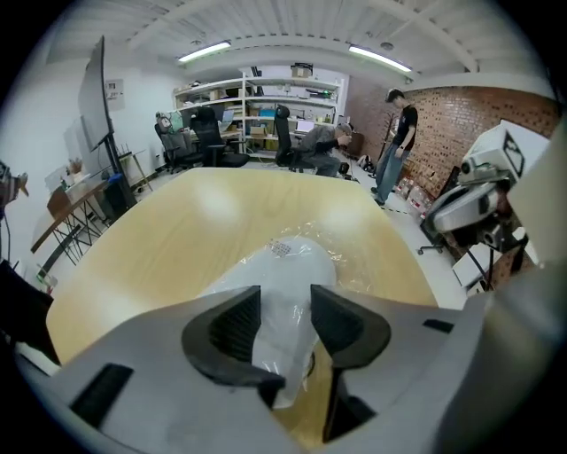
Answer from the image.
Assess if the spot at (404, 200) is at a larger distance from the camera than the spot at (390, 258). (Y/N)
Y
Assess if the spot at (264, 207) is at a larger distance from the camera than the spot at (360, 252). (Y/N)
Y
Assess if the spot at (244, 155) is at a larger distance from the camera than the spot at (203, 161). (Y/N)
Y
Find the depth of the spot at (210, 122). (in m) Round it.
1.4 m
